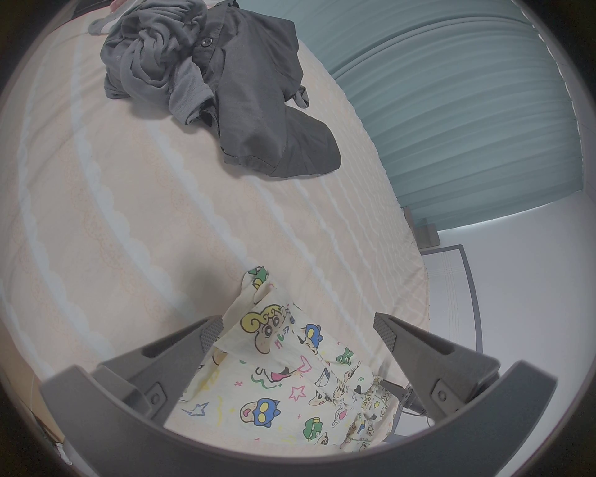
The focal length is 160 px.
Operator: the camera and point (x=420, y=228) more than 0.97 meters apart? True or false?
Robot: True
Operator: How far into the scene is point (x=257, y=195), counting from the camera?
Robot: About 0.198 meters
Operator: What distance is point (x=206, y=152) from the camera at?
Robot: About 0.157 meters
Operator: i need the depth for point (x=209, y=371)
Robot: About 0.096 meters
